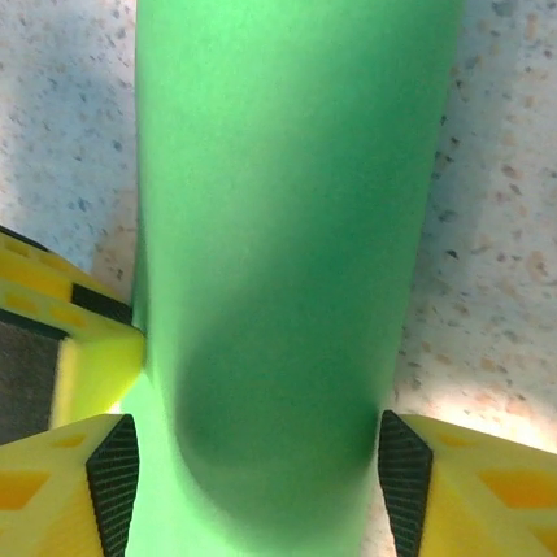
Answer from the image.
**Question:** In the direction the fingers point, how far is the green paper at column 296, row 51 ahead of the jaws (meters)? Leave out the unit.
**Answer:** 0.020

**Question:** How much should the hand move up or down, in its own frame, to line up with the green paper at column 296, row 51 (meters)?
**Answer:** up by 0.065

